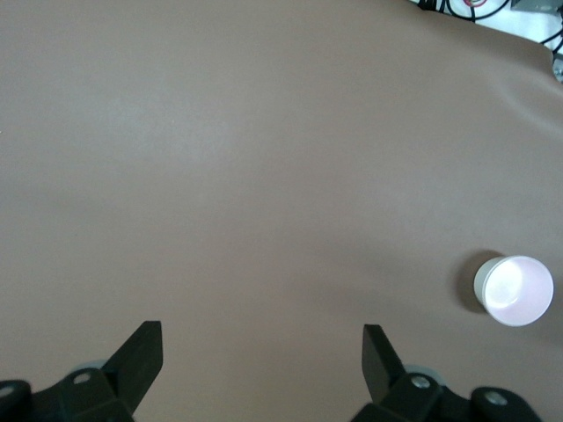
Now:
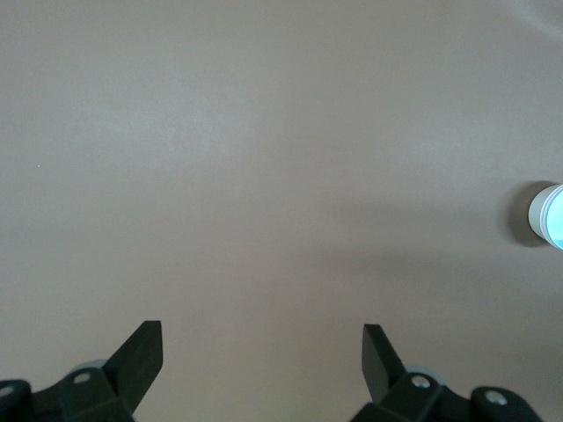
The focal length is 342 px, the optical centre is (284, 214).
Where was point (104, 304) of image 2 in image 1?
[35, 288]
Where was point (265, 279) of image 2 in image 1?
[210, 294]
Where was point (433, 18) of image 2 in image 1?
[420, 77]
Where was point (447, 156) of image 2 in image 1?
[411, 207]
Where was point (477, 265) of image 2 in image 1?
[421, 320]
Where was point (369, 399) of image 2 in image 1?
on the gripper
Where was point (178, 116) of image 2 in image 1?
[156, 114]
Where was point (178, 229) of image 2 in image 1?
[131, 226]
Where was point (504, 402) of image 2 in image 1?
on the gripper
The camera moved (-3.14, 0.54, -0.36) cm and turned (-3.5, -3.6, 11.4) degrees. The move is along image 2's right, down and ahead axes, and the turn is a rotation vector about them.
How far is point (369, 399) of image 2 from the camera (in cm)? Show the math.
Match in image 1: it moves with the camera, so can't triangulate
Estimated depth ≈ 64.5 cm
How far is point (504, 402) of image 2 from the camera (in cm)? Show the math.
Match in image 1: it moves with the camera, so can't triangulate
Estimated depth ≈ 9.3 cm
